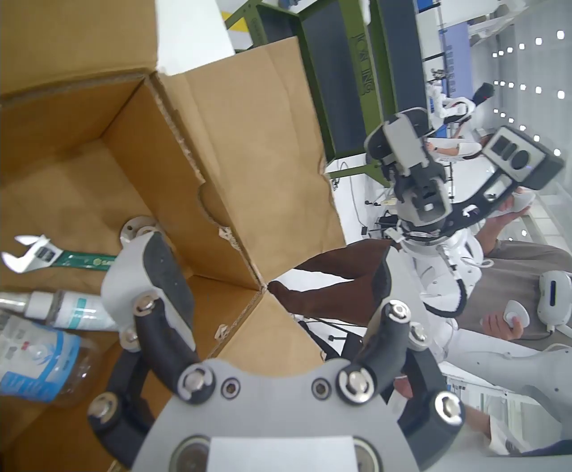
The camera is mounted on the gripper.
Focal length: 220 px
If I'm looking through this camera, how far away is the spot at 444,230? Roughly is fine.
25 centimeters.
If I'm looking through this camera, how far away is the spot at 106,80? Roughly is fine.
13 centimeters.
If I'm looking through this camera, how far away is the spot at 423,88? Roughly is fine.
94 centimeters.
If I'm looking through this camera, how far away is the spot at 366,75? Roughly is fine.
62 centimeters.
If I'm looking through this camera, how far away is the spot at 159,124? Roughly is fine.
18 centimeters.
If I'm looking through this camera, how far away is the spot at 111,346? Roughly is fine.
25 centimeters.
